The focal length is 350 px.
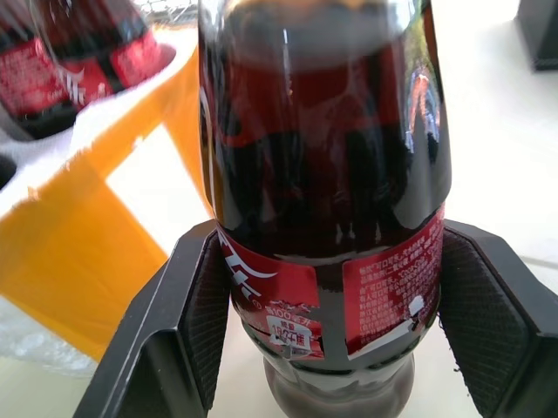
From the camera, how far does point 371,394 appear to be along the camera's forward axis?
87 millimetres

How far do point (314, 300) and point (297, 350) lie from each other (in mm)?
15

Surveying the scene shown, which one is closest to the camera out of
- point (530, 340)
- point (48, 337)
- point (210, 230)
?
point (530, 340)

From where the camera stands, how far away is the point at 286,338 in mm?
68

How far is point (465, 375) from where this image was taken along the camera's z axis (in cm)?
7.1

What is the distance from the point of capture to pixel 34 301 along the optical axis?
103 millimetres

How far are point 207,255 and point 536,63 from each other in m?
0.337

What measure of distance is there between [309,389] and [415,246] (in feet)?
0.152

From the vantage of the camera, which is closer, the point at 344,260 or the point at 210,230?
the point at 344,260

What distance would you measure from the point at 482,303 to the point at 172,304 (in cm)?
5.8

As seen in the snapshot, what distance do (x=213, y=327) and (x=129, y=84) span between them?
0.117m

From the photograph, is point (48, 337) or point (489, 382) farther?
point (48, 337)

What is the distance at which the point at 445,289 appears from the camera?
79 mm

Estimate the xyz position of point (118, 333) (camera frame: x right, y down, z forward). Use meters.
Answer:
(-0.026, 0.021, 0.057)

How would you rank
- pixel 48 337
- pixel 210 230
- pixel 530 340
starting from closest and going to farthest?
pixel 530 340
pixel 210 230
pixel 48 337

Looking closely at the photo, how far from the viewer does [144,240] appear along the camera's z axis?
0.134 metres

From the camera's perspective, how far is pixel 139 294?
6.3 cm

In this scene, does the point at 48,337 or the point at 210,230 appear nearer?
the point at 210,230

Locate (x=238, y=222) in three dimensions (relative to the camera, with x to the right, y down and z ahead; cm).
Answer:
(-0.7, 0.2, 6.2)

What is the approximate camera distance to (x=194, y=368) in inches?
2.42

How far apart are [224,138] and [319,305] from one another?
0.112 ft

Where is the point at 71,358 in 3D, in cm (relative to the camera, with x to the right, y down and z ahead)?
(-7.8, 5.8, 13.0)

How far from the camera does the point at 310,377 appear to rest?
0.244 feet
